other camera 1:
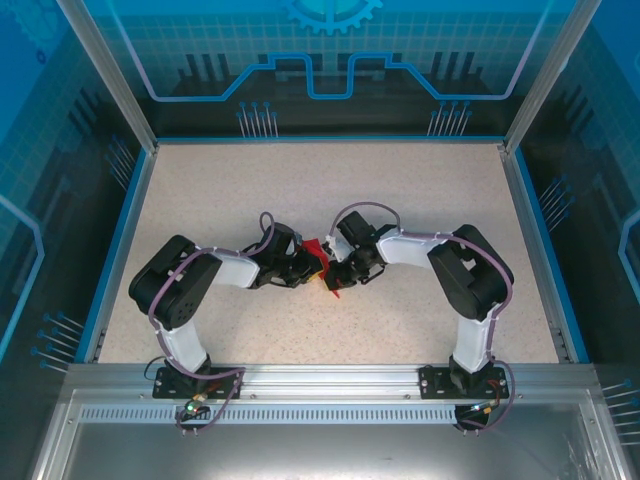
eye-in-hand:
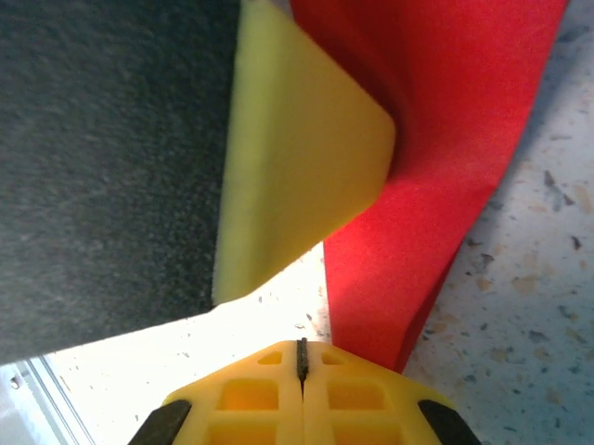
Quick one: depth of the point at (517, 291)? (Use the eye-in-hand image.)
approx. 6.7 cm
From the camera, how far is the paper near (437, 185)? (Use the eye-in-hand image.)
approx. 7.0 cm
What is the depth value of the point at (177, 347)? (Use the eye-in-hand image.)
approx. 14.3 cm
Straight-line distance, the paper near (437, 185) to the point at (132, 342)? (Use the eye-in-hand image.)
approx. 15.4 cm
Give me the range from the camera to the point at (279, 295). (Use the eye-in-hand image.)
approx. 10.4 cm
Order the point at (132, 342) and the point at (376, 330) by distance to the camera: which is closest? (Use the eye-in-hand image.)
the point at (376, 330)
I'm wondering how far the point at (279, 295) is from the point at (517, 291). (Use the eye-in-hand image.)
approx. 5.9 cm
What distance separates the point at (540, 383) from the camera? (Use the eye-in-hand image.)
approx. 6.8 cm
